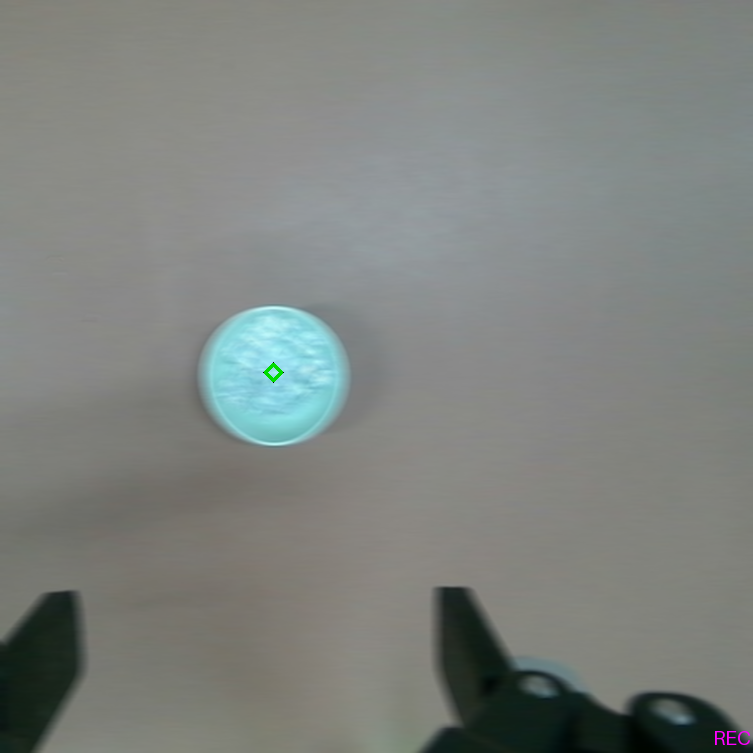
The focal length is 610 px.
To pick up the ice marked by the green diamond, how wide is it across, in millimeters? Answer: About 106 mm
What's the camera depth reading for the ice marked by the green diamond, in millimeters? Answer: About 601 mm
